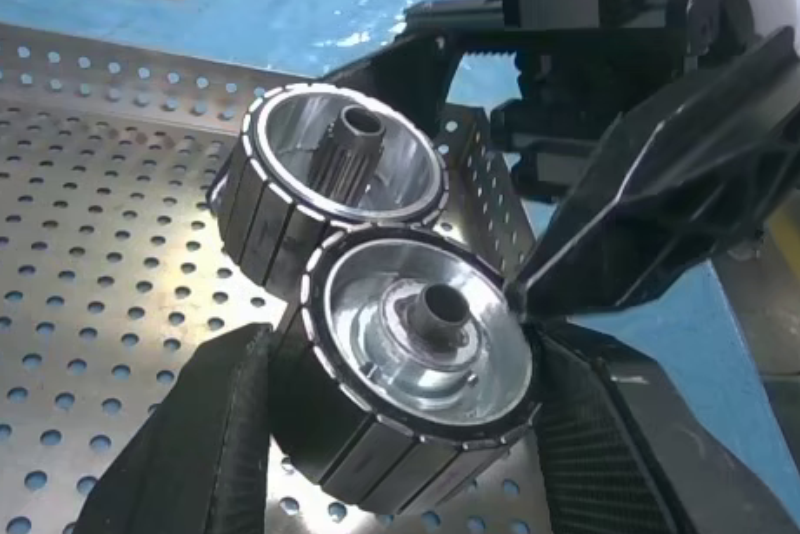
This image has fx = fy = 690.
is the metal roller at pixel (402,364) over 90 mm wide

nope

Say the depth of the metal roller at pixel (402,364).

91 mm

